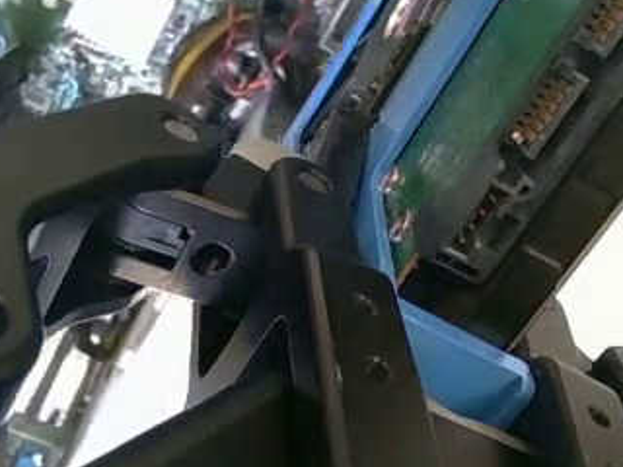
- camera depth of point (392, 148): 5.4 in.
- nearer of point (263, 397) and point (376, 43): Point (263, 397).
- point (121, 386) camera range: 14.3 in.
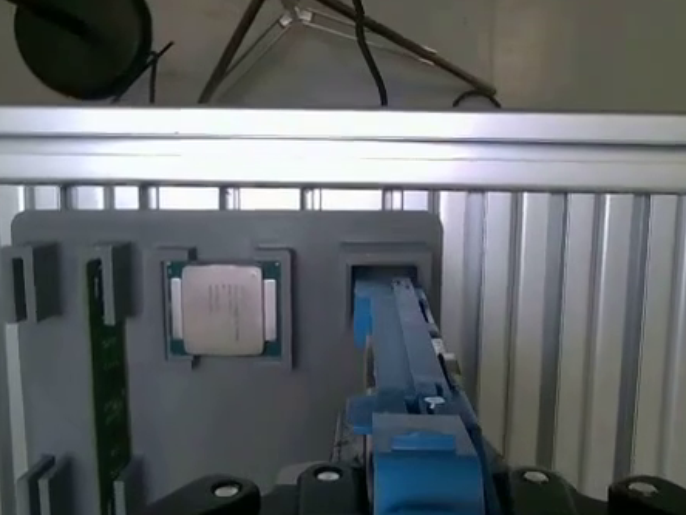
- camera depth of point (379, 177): 11.5 in.
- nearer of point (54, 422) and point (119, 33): Point (54, 422).
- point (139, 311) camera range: 11.6 in.
